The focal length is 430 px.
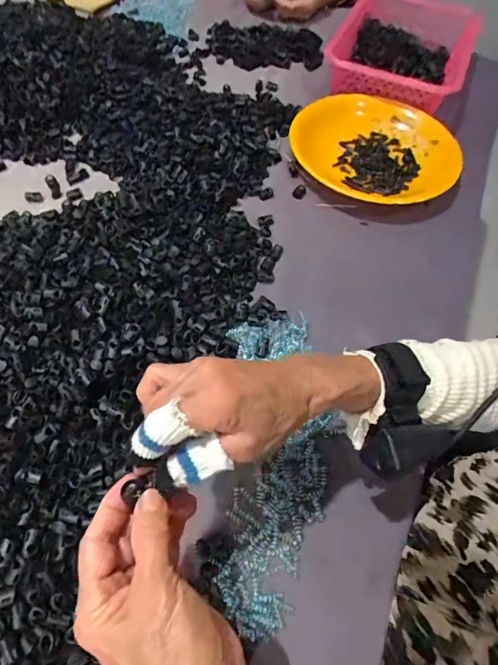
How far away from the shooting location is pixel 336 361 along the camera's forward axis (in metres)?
0.32

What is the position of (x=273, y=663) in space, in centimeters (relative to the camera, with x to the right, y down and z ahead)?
(1.9, 25.1, 32.6)

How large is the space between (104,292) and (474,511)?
0.39 metres

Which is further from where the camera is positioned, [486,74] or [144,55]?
[486,74]

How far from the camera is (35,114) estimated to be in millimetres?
632

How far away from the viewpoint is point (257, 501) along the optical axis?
1.270 feet

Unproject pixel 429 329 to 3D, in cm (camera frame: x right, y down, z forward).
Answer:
(62.4, -1.2, 148.6)

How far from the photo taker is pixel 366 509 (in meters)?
0.43

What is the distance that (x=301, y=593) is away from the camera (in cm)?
40.5

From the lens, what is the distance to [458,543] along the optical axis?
0.34 meters

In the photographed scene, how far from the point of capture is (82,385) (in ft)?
1.32

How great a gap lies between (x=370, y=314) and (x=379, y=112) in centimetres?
89.3

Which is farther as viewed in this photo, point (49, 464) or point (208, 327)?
point (208, 327)

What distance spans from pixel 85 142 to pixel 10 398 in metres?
0.40

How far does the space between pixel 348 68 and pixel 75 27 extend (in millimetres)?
458

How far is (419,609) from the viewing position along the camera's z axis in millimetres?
311

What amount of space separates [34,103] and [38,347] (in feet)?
1.39

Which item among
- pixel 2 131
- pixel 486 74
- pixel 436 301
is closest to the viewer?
pixel 2 131

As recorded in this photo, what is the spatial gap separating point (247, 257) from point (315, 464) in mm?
257

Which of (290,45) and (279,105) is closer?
(279,105)

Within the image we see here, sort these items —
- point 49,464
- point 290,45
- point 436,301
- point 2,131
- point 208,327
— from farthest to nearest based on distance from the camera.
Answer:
point 436,301 → point 290,45 → point 2,131 → point 208,327 → point 49,464

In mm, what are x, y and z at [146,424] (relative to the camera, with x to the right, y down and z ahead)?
(-58, 52, 242)

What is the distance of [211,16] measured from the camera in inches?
37.09
